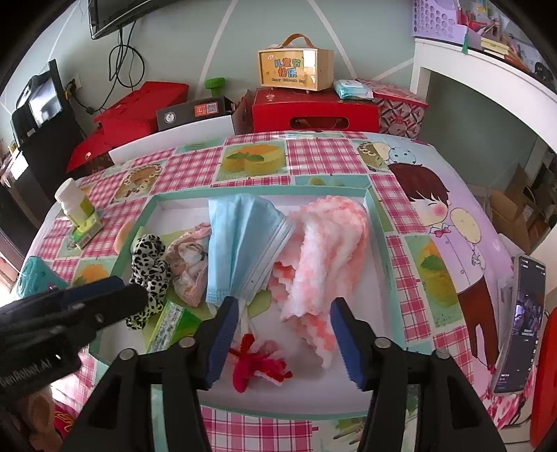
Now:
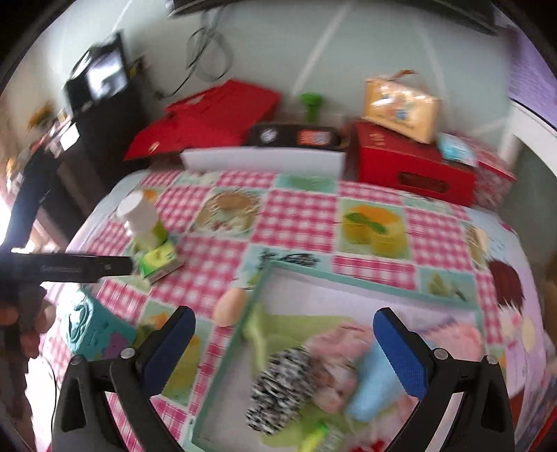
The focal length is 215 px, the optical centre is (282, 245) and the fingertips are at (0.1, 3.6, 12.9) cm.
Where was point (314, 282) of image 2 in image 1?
[190, 205]
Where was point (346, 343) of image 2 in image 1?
[198, 231]
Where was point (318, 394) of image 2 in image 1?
[177, 283]
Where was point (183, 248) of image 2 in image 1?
[105, 216]
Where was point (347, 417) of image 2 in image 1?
[207, 304]
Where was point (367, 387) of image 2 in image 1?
[209, 259]
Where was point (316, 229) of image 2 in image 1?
[201, 172]
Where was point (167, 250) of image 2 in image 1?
[91, 218]
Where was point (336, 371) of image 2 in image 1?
[187, 254]
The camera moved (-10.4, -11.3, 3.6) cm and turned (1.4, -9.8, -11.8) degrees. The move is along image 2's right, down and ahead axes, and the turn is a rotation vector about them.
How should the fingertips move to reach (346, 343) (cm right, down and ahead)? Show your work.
In image 1: (198, 231)
Lens distortion: too large to triangulate
Estimated depth ≈ 17.8 cm
Right of the camera ≈ 6.0 cm
Down from the camera ≈ 9.1 cm
Offset = (right, down, depth) - fingertips = (6.0, 9.1, 17.8) - (0.1, 3.6, 12.9) = (5.9, 5.5, 4.9) cm
Would closing now pinch that exact spot? no
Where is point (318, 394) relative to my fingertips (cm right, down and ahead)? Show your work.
In image 1: (177, 283)
Lens distortion: too large to triangulate
Estimated depth ≈ 15.9 cm
Right of the camera ≈ 3.3 cm
Down from the camera ≈ 13.6 cm
Offset = (right, down, depth) - fingertips = (3.3, 13.6, 15.9) - (0.1, 3.6, 12.9) = (3.2, 10.0, 3.0) cm
Would closing now pinch that exact spot? no
